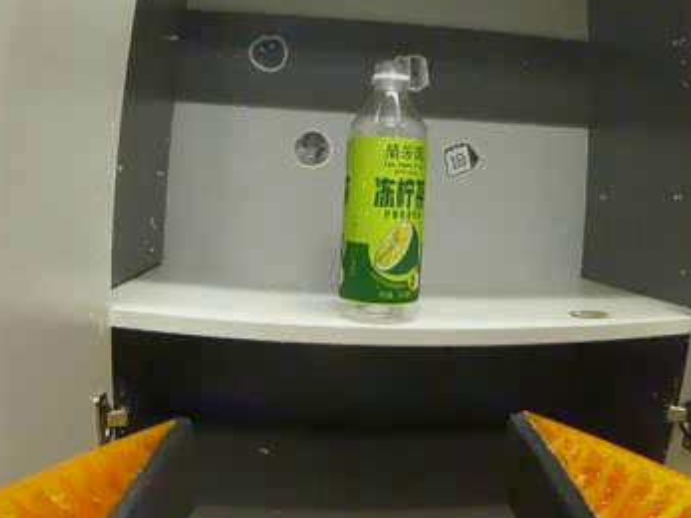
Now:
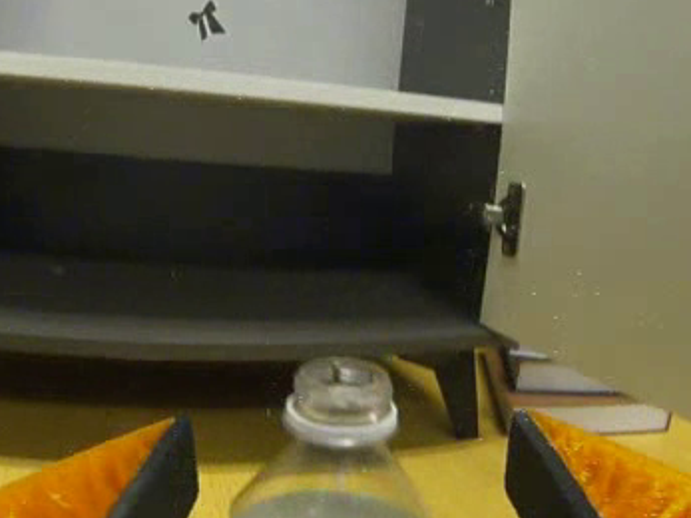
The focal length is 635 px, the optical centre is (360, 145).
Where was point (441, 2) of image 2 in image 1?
[622, 174]
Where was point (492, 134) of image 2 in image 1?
[681, 342]
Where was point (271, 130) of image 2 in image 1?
hidden
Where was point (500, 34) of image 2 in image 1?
out of view
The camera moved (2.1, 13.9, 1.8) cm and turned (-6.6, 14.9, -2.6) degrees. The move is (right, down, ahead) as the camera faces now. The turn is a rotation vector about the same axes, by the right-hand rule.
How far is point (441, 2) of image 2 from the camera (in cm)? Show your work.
In image 1: (622, 174)
Lens distortion: too large to triangulate
Depth ≈ 62.8 cm
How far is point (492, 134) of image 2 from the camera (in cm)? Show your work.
In image 1: (681, 342)
Lens distortion: too large to triangulate
Depth ≈ 49.5 cm
